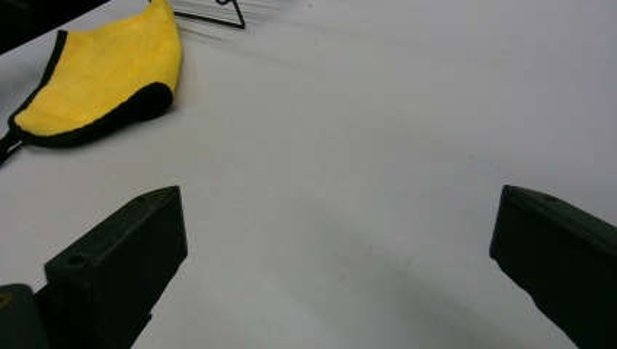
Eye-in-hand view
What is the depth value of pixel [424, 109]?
Roughly 20.8 cm
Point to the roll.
I don't see any roll in this image.
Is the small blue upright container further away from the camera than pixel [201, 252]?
The camera can't see the small blue upright container from here.
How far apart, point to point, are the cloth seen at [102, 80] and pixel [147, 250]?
Roughly 30.9 cm
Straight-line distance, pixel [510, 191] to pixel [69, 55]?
Roughly 44.8 cm
